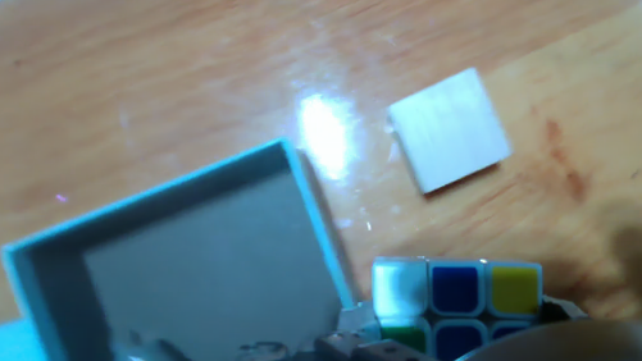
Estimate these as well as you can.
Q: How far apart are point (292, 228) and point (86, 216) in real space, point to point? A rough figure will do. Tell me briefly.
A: A string stretched from point (292, 228) to point (86, 216) would measure 115mm.
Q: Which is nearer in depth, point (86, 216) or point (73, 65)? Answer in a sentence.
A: Out of point (86, 216) and point (73, 65), closest to the camera is point (86, 216).
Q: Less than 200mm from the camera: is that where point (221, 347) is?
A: No
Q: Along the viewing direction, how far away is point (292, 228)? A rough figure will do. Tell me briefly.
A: The camera's distance to point (292, 228) comes out to 347mm.
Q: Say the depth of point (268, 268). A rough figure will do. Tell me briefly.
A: The camera is separated from point (268, 268) by 347mm.
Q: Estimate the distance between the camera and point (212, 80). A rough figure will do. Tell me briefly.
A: The depth of point (212, 80) is 356mm.
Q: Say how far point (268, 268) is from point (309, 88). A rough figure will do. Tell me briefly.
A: The distance from point (268, 268) to point (309, 88) is 110mm.
